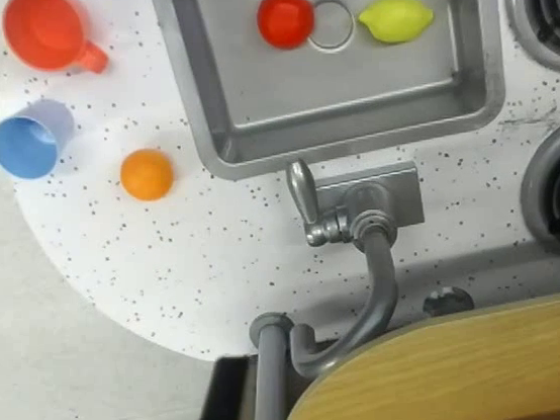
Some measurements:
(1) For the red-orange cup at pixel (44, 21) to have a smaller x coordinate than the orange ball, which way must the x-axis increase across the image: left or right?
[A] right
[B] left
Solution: [A] right
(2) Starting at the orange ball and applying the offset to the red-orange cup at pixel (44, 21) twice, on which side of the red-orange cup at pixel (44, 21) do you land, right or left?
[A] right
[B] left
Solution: [B] left
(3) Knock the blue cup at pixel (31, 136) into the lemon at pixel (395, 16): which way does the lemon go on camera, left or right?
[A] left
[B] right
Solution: [B] right
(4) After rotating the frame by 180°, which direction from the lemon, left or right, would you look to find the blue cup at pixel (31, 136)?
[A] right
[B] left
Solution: [A] right
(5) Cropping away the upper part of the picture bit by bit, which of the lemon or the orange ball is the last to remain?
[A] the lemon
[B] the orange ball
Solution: [B] the orange ball
